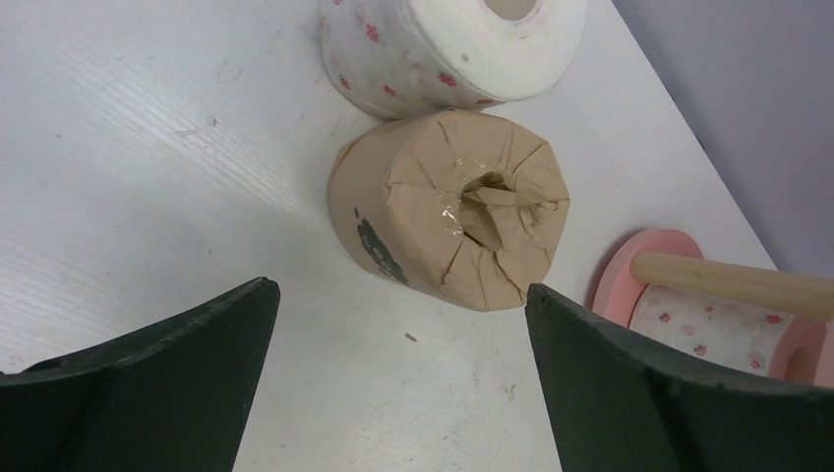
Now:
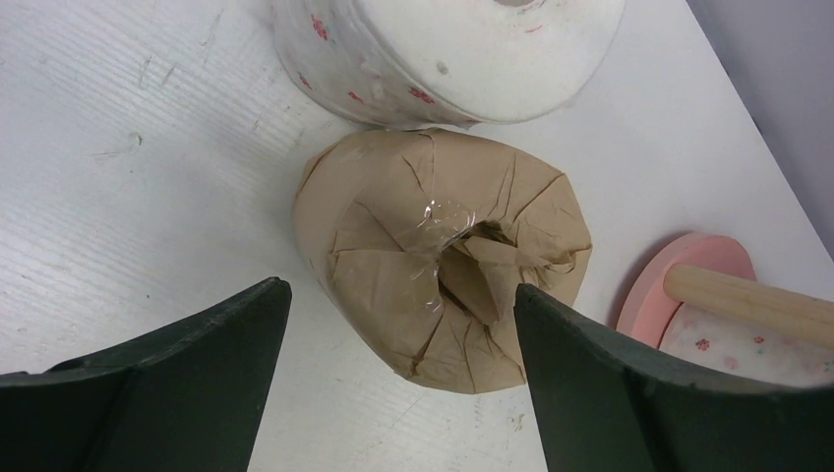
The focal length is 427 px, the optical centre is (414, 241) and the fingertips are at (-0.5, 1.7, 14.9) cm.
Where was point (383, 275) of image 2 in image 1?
[421, 205]
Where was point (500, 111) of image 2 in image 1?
[503, 91]
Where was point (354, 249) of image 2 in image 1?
[402, 183]
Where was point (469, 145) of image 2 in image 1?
[481, 116]
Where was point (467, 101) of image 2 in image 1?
[481, 82]
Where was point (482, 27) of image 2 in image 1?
[490, 32]
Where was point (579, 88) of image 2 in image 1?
[556, 80]
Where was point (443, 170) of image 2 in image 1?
[463, 131]
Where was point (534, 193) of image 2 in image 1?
[527, 153]
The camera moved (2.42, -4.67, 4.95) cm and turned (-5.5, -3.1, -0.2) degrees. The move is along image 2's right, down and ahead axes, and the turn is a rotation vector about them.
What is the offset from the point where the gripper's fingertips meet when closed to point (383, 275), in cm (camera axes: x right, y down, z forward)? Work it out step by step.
Same point in image 1: (421, 205)
Lens distortion: small
Corrected for the turn = (421, 205) rotated by (5.5, 3.1, 0.2) degrees = (445, 163)
Parallax in y = 163 - 275 = -112 px
Pixels from centre = 163 - 241 = -78 px
Depth = (focal length × move down - pixels from centre × move ahead) / parallax = (427 × (-4.67) - (-78) × 4.95) / (-112) = (-1994.09 - (-386.1)) / (-112) = -1607.99 / (-112) = 14.4 cm
Right of the camera = (x - centre x) × depth / focal length = (383 - 414) × 14.4 / 427 = -1.0 cm
Down from the camera = (y - centre y) × depth / focal length = (275 - 241) × 14.4 / 427 = 1.1 cm
From the fingertips = (right, down, depth) - fingertips = (-1.0, 1.1, 14.4) - (-0.5, 1.7, 14.9) = (-0.5, -0.6, -0.5) cm
Between the fingers? yes
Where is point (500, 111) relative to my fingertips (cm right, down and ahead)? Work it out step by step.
Same point in image 1: (503, 91)
Lens distortion: small
Corrected for the turn = (503, 91) rotated by (5.5, 3.1, 0.2) degrees = (532, 41)
Parallax in y = 41 - 111 = -70 px
Pixels from centre = 41 - 241 = -200 px
Depth = (focal length × move down - pixels from centre × move ahead) / parallax = (427 × (-4.67) - (-200) × 4.95) / (-70) = (-1994.09 - (-990)) / (-70) = -1004.09 / (-70) = 14.3 cm
Right of the camera = (x - centre x) × depth / focal length = (500 - 414) × 14.3 / 427 = 2.9 cm
Down from the camera = (y - centre y) × depth / focal length = (111 - 241) × 14.3 / 427 = -4.4 cm
From the fingertips = (right, down, depth) - fingertips = (2.9, -4.4, 14.3) - (-0.5, 1.7, 14.9) = (3.4, -6.1, -0.6) cm
Between the fingers? no
